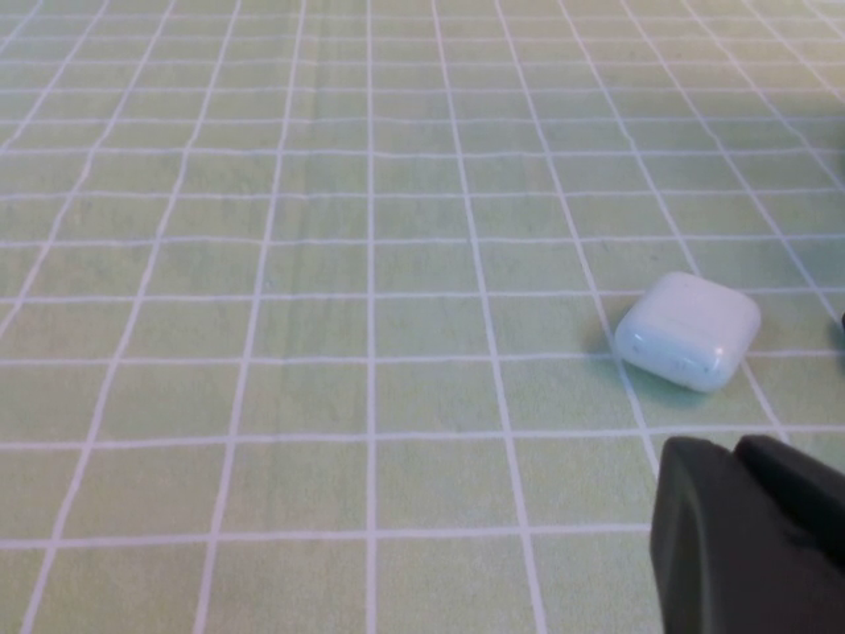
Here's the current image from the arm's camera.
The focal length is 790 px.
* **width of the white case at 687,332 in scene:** 4.3 cm.
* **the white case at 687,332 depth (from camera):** 29.2 cm.
